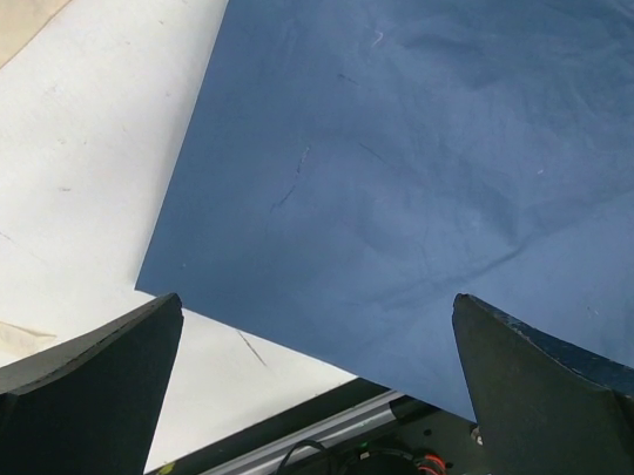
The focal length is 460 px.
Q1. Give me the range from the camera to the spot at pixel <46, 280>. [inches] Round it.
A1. Approx. 12 in

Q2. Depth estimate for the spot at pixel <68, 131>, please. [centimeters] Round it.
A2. Approx. 26 cm

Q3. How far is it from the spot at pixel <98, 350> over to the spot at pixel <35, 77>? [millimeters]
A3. Approx. 224 mm

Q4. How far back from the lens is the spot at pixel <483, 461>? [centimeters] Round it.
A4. Approx. 35 cm

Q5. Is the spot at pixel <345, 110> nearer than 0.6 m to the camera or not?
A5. Yes

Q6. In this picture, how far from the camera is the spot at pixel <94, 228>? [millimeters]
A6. Approx. 283 mm

